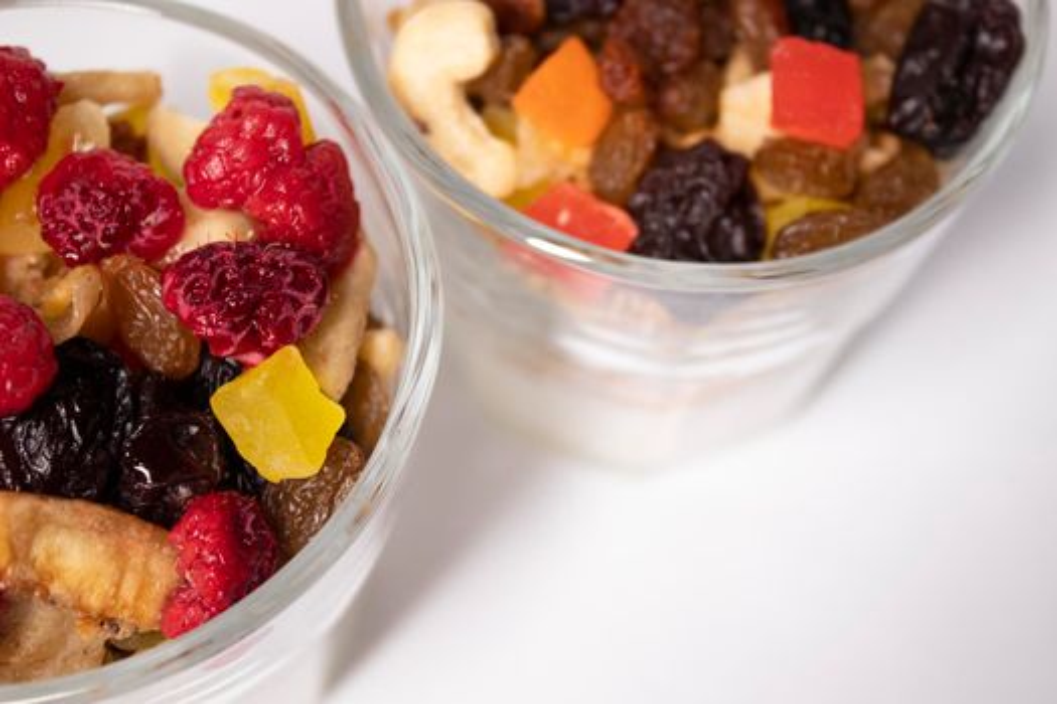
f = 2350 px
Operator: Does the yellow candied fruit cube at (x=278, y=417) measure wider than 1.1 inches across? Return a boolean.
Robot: False
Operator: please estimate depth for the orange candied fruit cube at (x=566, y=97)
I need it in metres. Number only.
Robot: 0.323
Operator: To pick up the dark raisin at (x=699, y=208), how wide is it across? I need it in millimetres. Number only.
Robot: 16
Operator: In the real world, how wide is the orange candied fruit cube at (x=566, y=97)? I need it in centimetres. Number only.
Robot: 1.2
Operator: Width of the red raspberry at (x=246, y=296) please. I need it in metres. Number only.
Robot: 0.014
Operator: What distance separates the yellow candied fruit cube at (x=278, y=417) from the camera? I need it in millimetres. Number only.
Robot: 271
